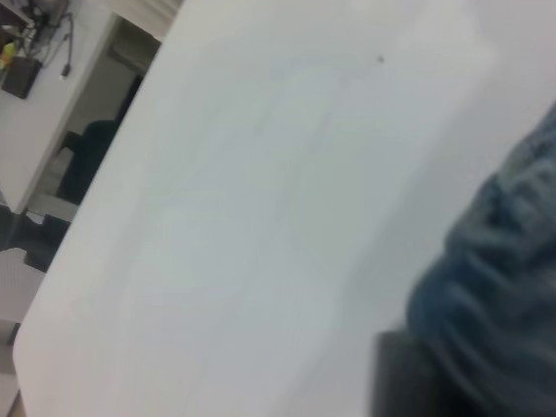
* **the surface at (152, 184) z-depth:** 572 mm.
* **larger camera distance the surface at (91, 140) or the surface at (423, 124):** The surface at (91, 140).
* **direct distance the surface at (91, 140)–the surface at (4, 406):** 1698 mm.
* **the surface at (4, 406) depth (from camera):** 2994 mm.
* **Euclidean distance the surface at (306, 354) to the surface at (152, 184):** 300 mm.
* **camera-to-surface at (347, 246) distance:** 333 mm.
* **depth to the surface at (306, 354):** 326 mm.
